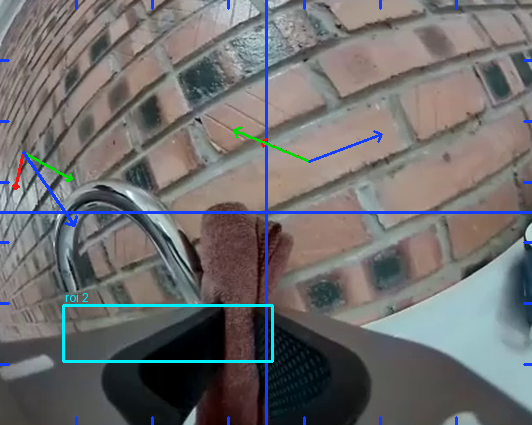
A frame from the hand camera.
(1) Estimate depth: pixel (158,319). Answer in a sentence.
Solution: From where the picture was taken, pixel (158,319) is about 3.0 inches away.
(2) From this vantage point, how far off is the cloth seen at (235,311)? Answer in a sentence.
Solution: The photo places the cloth seen at (235,311) at a depth of 4.1 inches.
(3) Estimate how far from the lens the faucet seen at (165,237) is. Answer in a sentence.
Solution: The distance between the lens and the faucet seen at (165,237) is 4.4 inches.
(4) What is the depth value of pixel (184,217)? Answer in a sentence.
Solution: In camera coordinates, pixel (184,217) has a depth of 7.7 inches.
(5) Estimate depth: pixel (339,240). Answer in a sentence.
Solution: Measured from the camera, pixel (339,240) is 6.9 inches away.
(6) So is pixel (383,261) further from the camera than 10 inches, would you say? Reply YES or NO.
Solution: NO
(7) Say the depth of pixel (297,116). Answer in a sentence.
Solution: As far as I can tell, pixel (297,116) is 6.5 inches from the camera.
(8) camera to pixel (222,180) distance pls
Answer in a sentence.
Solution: In camera coordinates, pixel (222,180) has a depth of 7.2 inches.
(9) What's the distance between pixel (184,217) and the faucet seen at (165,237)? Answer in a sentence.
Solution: As the crow flies, pixel (184,217) to the faucet seen at (165,237) is 3.4 inches.
